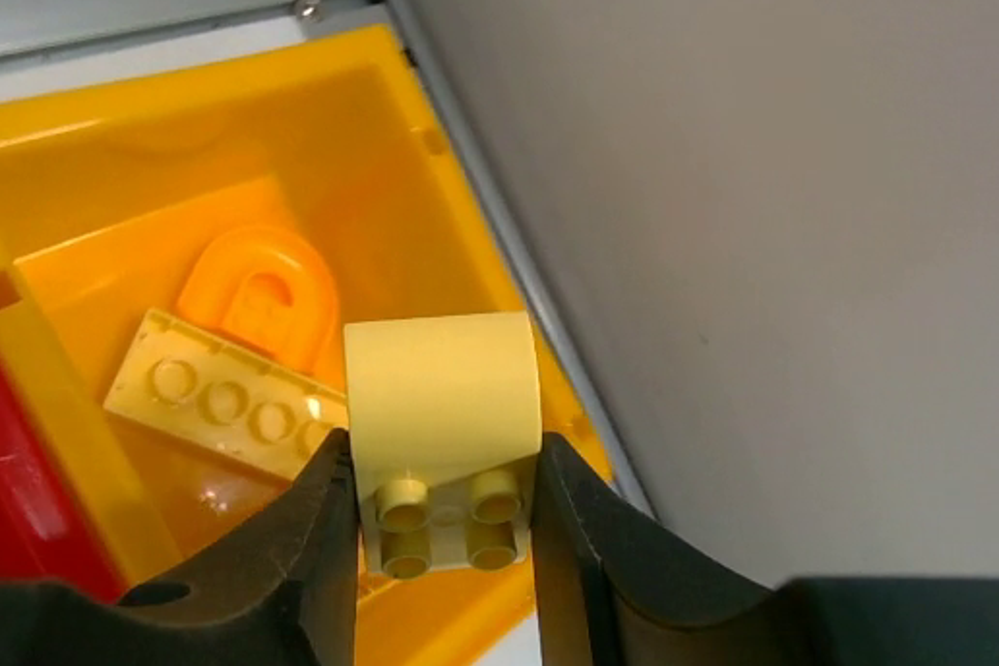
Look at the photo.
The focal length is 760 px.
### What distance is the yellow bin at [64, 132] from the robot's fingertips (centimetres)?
10.1 cm

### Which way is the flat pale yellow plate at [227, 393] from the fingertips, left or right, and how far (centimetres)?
Left: 6.6 cm

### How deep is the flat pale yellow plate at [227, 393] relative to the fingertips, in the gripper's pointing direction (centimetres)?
5.5 cm

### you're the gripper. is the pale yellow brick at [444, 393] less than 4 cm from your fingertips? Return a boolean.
True

